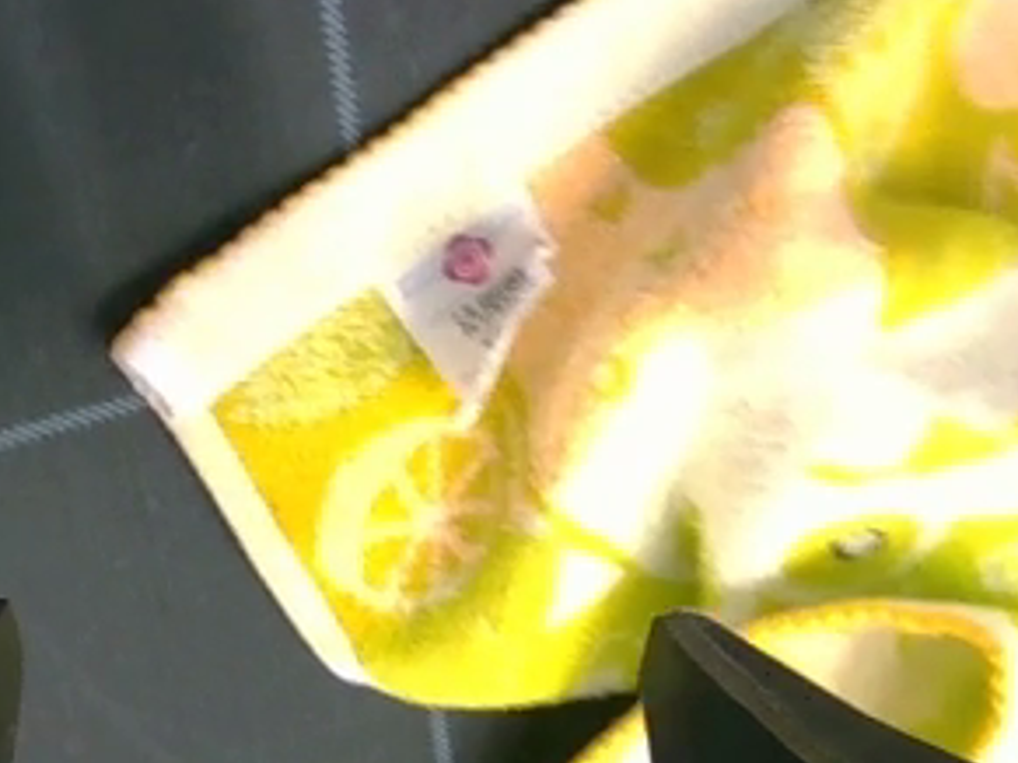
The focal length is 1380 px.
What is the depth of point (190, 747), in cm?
25.2
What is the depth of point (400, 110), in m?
0.22
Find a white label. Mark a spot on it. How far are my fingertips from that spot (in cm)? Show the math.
Where the fingertips would meet: pixel (328, 641), depth ≈ 14.9 cm
White label: pixel (463, 299), depth ≈ 23.0 cm
Ahead = object depth - fingertip depth = 23.0 - 14.9 = 8.1 cm
Right of the fingertips ≈ 2.1 cm
Down from the fingertips ≈ -4.7 cm
Straight-line distance = √(ahead² + right² + down²) = √(8.1² + 2.1² + (-4.7)²) = 9.6 cm
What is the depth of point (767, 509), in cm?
23.1
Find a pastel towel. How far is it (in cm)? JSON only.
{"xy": [725, 309], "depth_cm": 22.0}
